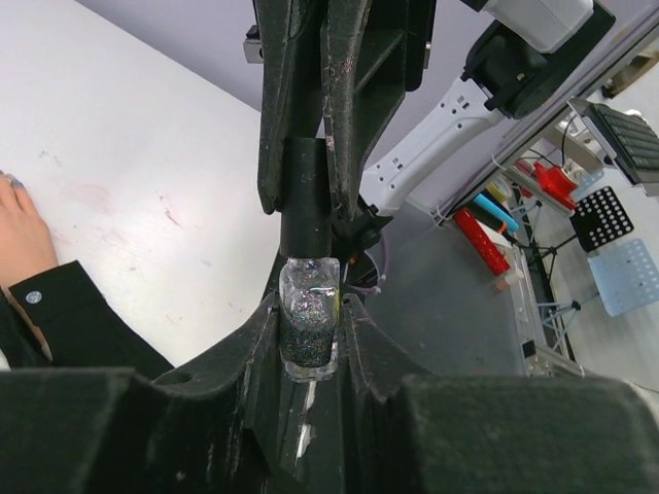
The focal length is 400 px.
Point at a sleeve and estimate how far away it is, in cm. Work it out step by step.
Location: (60, 298)
Endpoints: (53, 362), (111, 309)
Size in the image = √((111 − 53)² + (362 − 309)²) = 79 px
True size ≈ 6.9 cm
Distance = focal length × true size ÷ size in the image = 400 × 6.9 ÷ 79 = 34.9 cm
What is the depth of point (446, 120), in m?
0.473
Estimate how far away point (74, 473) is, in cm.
2.8
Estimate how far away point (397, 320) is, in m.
0.669
